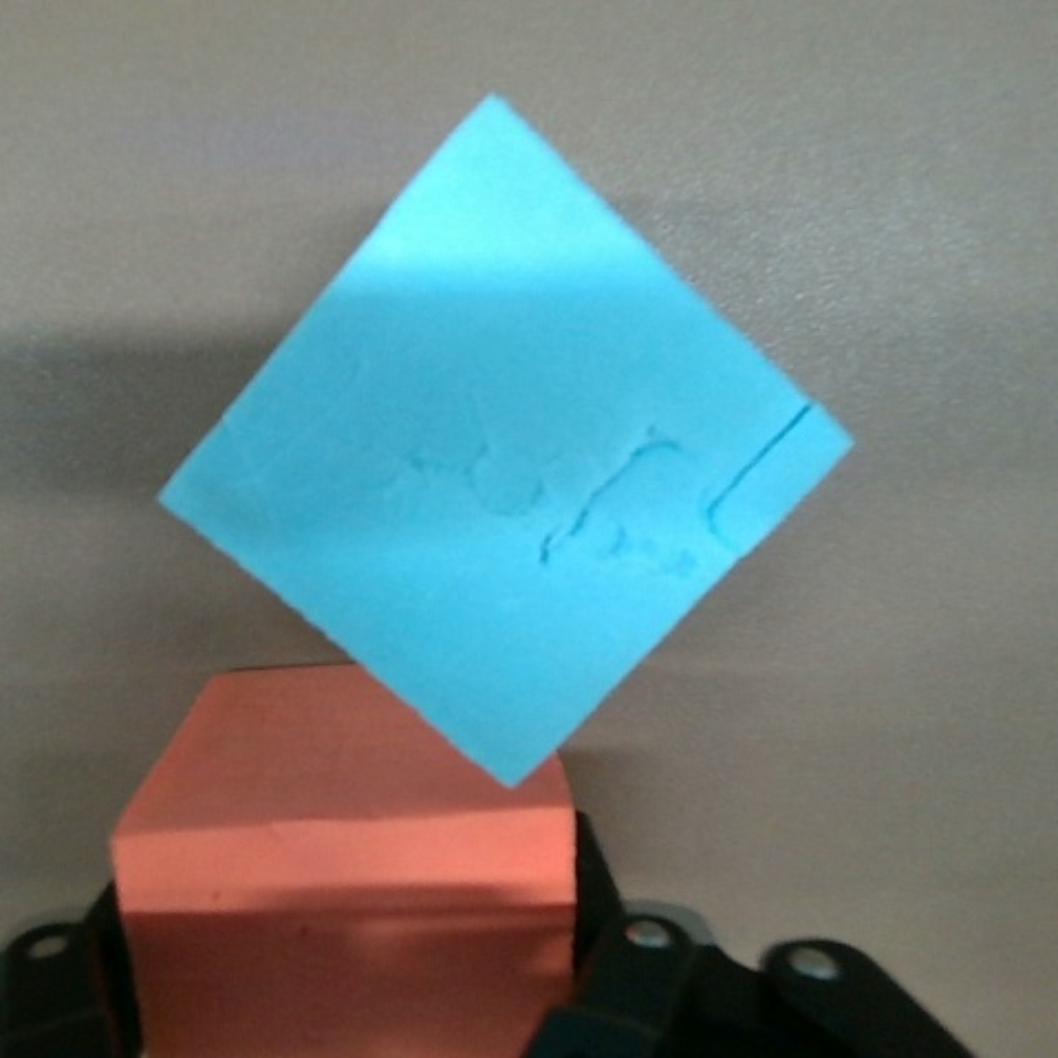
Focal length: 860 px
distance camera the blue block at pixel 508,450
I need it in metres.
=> 0.101 m
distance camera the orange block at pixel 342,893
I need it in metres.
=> 0.114 m
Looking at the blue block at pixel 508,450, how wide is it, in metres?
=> 0.057 m
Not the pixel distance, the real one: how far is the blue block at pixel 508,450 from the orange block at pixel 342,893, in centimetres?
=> 6.3 cm
